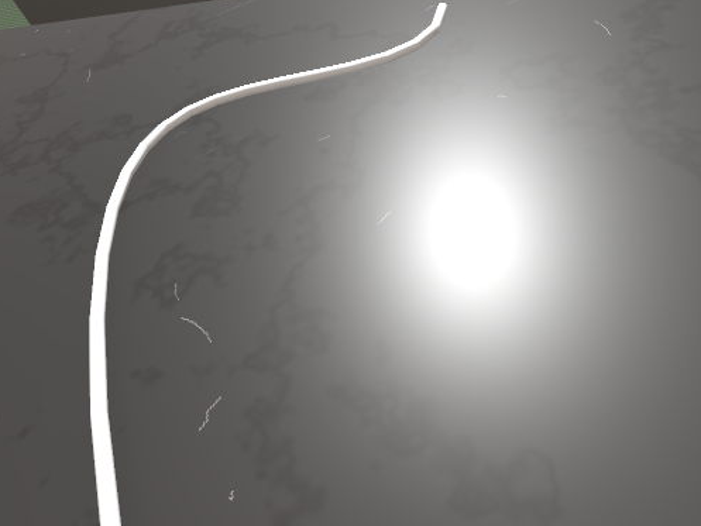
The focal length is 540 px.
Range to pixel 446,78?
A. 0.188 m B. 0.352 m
A. 0.188 m
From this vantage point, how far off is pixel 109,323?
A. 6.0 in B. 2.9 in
A. 6.0 in
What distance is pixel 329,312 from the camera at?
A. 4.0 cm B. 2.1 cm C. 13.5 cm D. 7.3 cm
C. 13.5 cm
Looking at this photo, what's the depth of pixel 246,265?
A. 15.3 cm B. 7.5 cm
A. 15.3 cm
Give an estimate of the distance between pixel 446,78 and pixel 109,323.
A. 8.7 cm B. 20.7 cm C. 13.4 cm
C. 13.4 cm
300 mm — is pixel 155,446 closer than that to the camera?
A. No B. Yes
B. Yes
